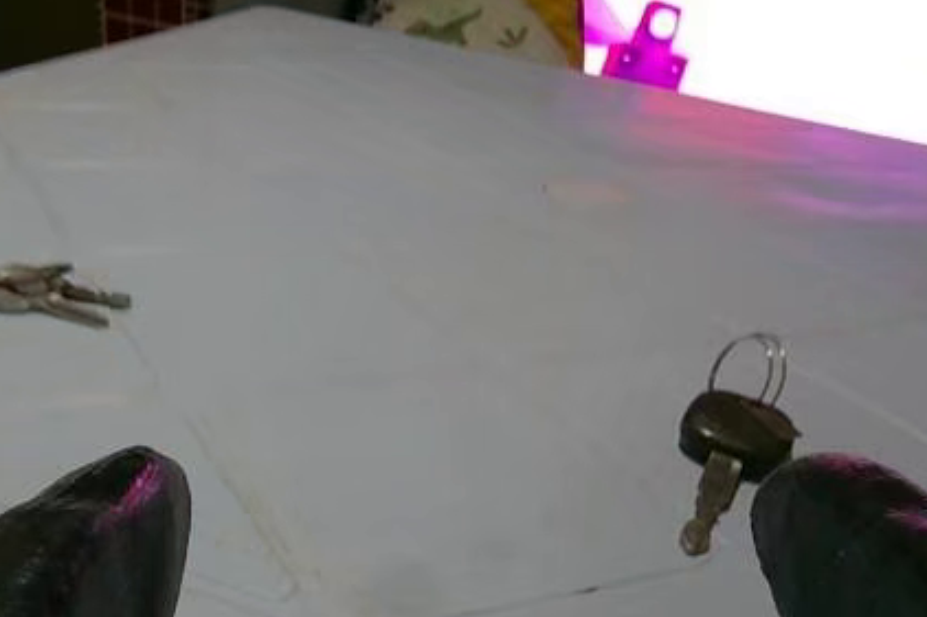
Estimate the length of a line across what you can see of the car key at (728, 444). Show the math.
True size ≈ 3.6 cm
Endpoints: (679, 444), (791, 444)
Size in pixels = 791 - 679 = 112 px
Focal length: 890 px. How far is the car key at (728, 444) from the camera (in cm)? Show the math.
Depth = focal length · true size / size in pixels = 890 · 3.6 / 112 = 28.6 cm
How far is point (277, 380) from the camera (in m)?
0.299
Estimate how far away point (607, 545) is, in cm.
24.9
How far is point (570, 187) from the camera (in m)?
0.532
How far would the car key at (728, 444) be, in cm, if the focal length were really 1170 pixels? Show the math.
Depth = focal length · true size / size in pixels = 1170 · 3.6 / 112 = 37.6 cm
